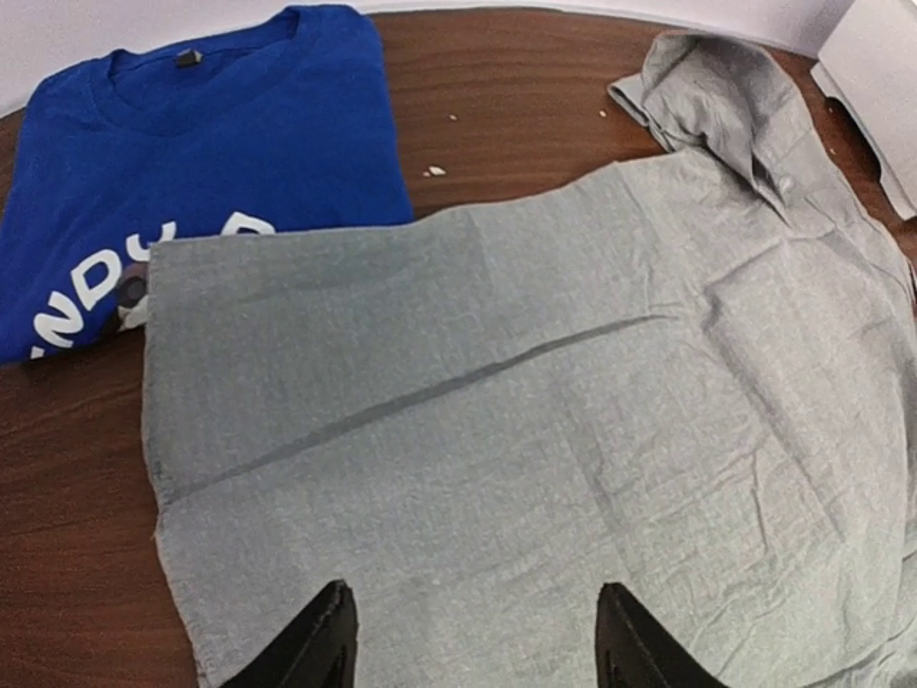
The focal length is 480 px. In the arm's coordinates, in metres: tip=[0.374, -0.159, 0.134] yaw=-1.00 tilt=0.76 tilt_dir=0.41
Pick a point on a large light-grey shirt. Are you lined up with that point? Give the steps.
Large light-grey shirt: at (573, 432)
Spot straight below the gripper: (433, 558)
Error right in the picture: about 0.068 m
Error up in the picture: about 0.061 m
Picture right, in the arm's axes = (cos(yaw), sin(yaw)) = (cos(-1.00), sin(-1.00)) = (0.540, -0.841)
Picture up, in the arm's axes = (-sin(yaw), cos(yaw)) = (0.841, 0.540)
Move = error right * picture right + error up * picture up = 0.068 * (0.540, -0.841) + 0.061 * (0.841, 0.540) = (0.088, -0.024) m
Target = tip + move = (0.374, -0.159) + (0.088, -0.024) = (0.462, -0.183) m
Distance to move = sqrt(0.088^2 + (-0.024)^2) = 0.091 m
Lined up (within 0.02 m)? 0.091 >= 0.02, so no
